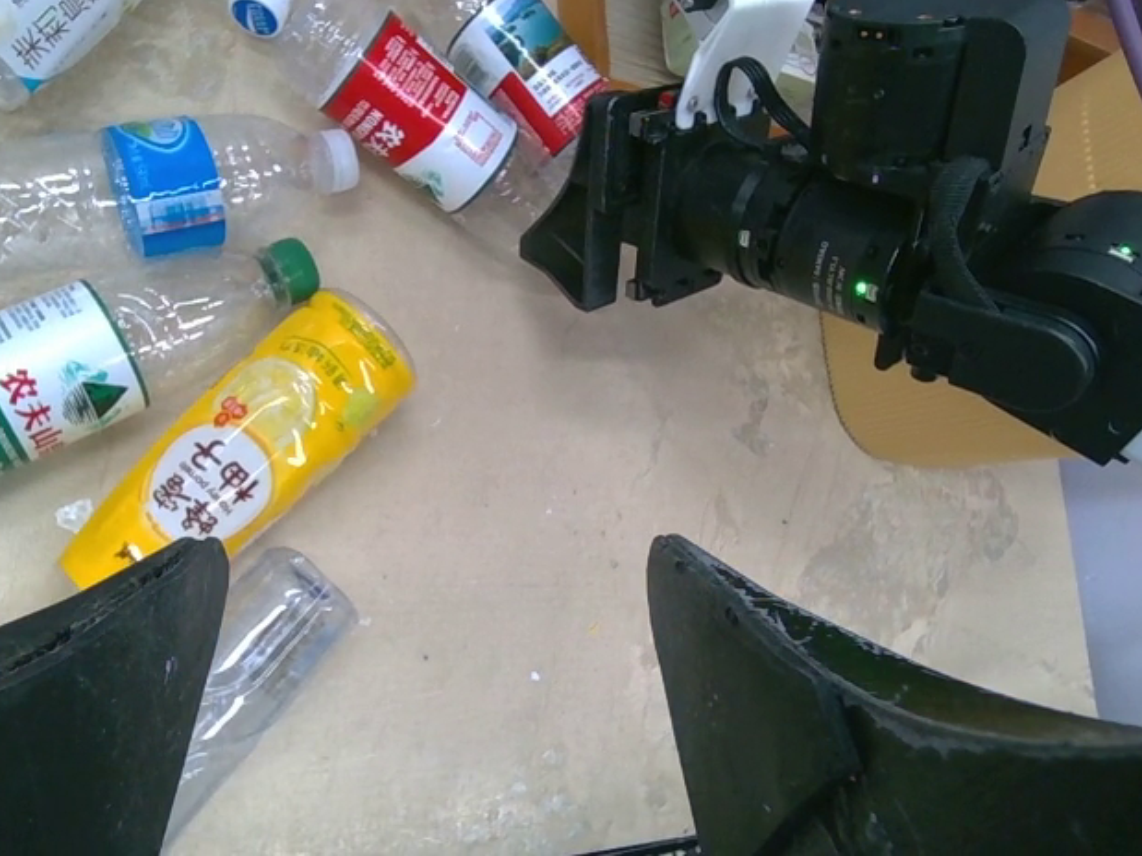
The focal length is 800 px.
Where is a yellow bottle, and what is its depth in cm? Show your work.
Location: (314, 390)
Edges: (189, 409), (285, 511)
Size in the image = sqrt((285 - 189)^2 + (511 - 409)^2) = 140 px
True size ≈ 6.1 cm
Depth = focal length * true size / size in the image = 800 * 6.1 / 140 = 34.9 cm
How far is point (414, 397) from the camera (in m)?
0.449
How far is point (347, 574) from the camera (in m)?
0.415
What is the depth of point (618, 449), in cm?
50.0
